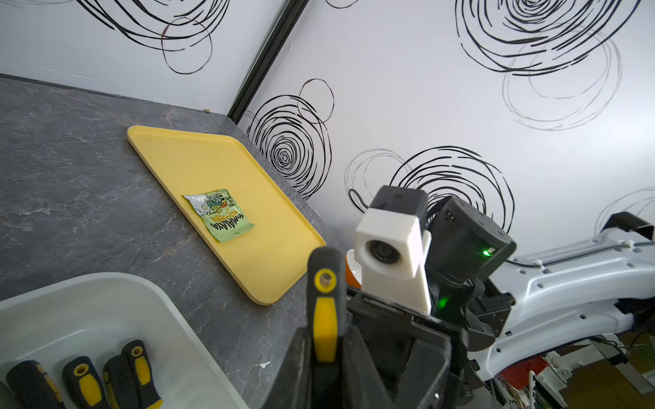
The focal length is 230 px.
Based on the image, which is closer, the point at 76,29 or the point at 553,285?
the point at 553,285

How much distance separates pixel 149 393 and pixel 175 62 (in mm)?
595

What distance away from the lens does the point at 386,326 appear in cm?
15.0

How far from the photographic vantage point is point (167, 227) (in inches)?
13.13

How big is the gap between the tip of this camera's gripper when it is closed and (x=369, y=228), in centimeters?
5.6

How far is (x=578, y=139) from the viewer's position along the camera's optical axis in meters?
0.510

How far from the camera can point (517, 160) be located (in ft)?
1.816

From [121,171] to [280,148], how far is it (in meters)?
0.464

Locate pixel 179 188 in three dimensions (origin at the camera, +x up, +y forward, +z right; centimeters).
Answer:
(2.9, 39.0, -24.8)

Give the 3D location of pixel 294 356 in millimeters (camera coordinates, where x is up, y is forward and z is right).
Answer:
(-40, 66, -9)

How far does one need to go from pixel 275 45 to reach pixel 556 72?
27.41 inches

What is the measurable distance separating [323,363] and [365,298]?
109 mm

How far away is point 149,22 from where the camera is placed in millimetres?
439

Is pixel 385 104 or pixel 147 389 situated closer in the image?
pixel 147 389

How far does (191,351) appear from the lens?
215mm

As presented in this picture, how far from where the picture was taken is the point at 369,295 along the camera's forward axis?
17.5 cm

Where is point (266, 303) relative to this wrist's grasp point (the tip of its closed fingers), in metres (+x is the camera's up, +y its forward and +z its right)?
(-0.086, 0.249, -0.089)

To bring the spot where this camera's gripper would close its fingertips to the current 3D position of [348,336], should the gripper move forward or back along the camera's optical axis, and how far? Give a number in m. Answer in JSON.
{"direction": "back", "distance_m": 0.022}

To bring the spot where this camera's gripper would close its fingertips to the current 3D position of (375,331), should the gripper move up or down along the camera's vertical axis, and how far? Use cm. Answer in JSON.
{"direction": "down", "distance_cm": 2.8}

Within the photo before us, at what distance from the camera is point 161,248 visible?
12.14 inches

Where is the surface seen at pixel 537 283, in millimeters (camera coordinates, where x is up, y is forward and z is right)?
(-77, 246, 229)

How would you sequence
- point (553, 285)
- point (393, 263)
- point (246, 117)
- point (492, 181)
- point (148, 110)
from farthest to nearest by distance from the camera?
point (246, 117), point (492, 181), point (148, 110), point (553, 285), point (393, 263)

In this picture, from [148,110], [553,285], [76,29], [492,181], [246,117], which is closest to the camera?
[553,285]

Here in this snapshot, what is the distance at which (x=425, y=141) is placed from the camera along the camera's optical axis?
61.1 cm

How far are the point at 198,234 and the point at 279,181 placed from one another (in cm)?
32.6

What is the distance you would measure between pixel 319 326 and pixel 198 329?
0.892 ft

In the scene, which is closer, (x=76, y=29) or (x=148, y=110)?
(x=76, y=29)
